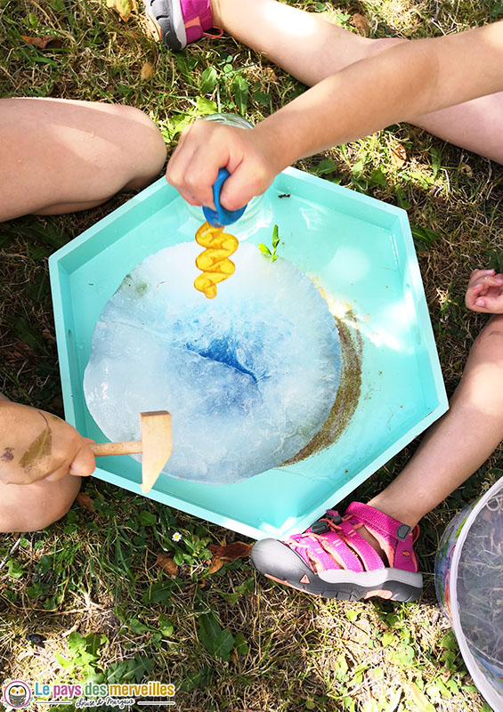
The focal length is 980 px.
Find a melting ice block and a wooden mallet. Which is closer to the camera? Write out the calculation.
Melting ice block: at (215, 362), depth: about 106.1 cm
Wooden mallet: at (145, 446), depth: about 89.4 cm
Comparison: 89.4 < 106.1
Closer: wooden mallet
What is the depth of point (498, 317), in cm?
115.3
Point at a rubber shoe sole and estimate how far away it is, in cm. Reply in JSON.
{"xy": [334, 578], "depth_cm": 104.6}
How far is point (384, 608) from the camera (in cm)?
111.3
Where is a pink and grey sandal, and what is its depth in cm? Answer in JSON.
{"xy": [345, 557], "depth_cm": 104.8}
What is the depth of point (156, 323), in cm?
107.7
